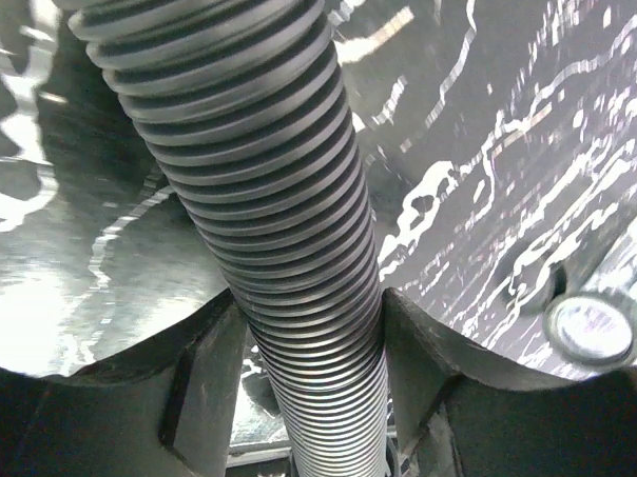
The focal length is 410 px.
1. dist the black ribbed hose near column 245, row 141 to the spot at column 418, row 381? Tell me briefly.
Straight line: 6.7 centimeters.
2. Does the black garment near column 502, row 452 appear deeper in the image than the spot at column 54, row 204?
I can't spot any black garment.
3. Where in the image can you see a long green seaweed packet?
No long green seaweed packet in view, so I can't say.
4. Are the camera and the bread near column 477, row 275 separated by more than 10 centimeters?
I can't tell, because I don't see any bread.
